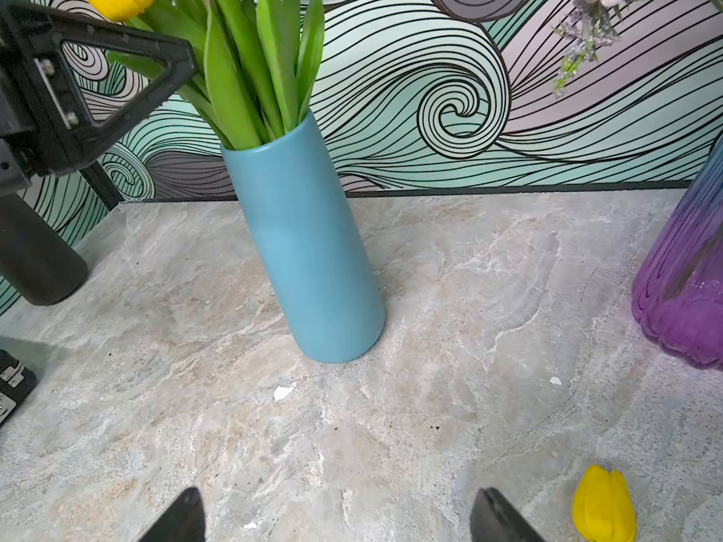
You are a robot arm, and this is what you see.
Q: What's the actual width across the blue vase at (282,175)?
A: roughly 8.1 centimeters
Q: depth from camera for the blue vase at (282,175)
A: About 27.0 centimeters.
